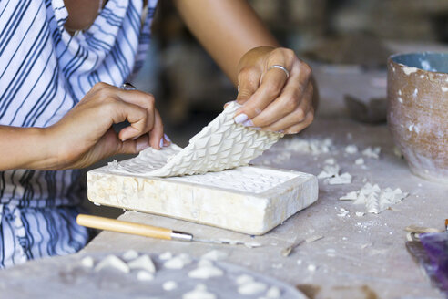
<question>the depth at the clay crumb at (112,264)? Round it.</question>
<answer>Around 0.76 m.</answer>
<question>the depth at the rolled clay piece at (204,149)? Round it.</question>
<answer>Around 0.90 m.</answer>
<question>the depth at the hand tool on table at (147,231)? Round it.</question>
<answer>Around 0.83 m.</answer>
<question>the depth at pixel (140,28)? Round it.</question>
<answer>Around 1.20 m.</answer>
<question>the depth at pixel (99,257)? Round it.</question>
<answer>Around 0.78 m.</answer>
<question>the depth at pixel (174,214)? Round it.</question>
<answer>Around 0.87 m.</answer>
<question>From the camera's point of view, is pixel (143,186) more than 0.43 m away? Return a boolean.</question>
<answer>True</answer>
<question>If you measured straight from the hand tool on table at (147,231) to the rolled clay piece at (204,149) with a ruler, what would you get? Round it.</question>
<answer>Around 0.12 m.</answer>
